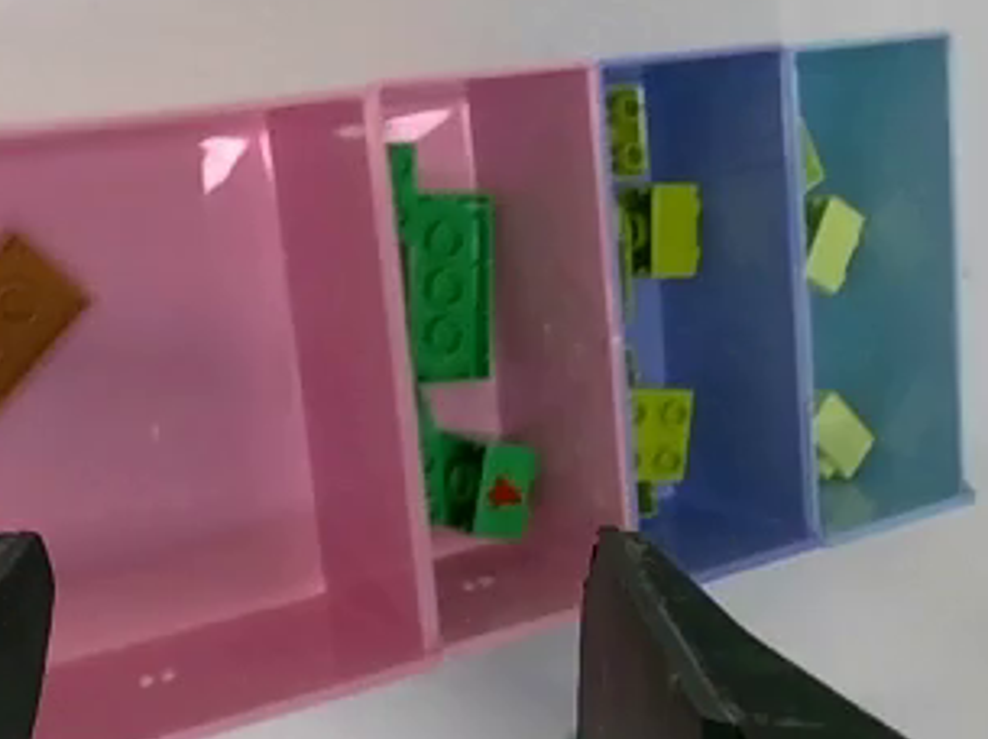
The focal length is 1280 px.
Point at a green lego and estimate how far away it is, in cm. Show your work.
Pixel: (455, 222)
Edge pixels: (448, 196), (448, 380)
Size in pixels = 380 − 196 = 184 px
True size ≈ 6.2 cm
Depth = focal length × true size ÷ size in pixels = 1280 × 6.2 ÷ 184 = 43.1 cm
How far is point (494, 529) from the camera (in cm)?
42.3
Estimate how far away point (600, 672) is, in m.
0.123
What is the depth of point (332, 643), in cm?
39.0
